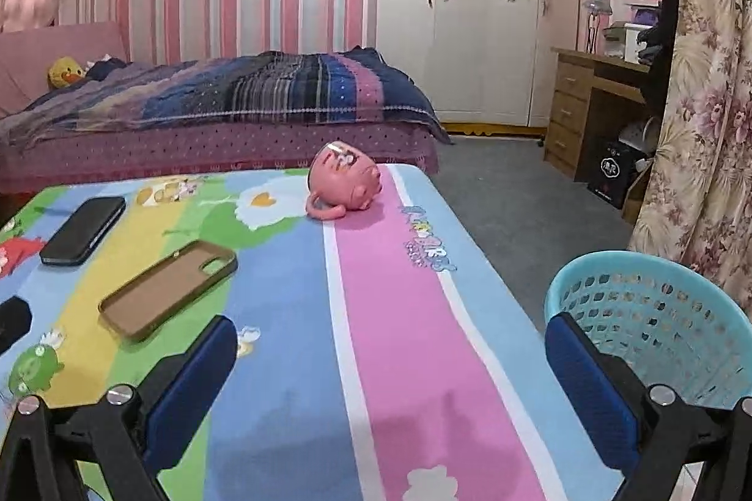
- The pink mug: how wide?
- About 8.9 centimetres, judging by the image.
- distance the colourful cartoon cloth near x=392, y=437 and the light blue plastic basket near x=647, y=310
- About 35.5 centimetres apart.
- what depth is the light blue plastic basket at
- The light blue plastic basket sits about 36.9 centimetres away.
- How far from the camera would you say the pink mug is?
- Maybe 44.6 centimetres.
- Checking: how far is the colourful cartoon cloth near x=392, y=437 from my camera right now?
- The camera is 20.7 centimetres from the colourful cartoon cloth near x=392, y=437.
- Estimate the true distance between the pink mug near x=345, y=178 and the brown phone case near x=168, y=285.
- About 23.6 centimetres.
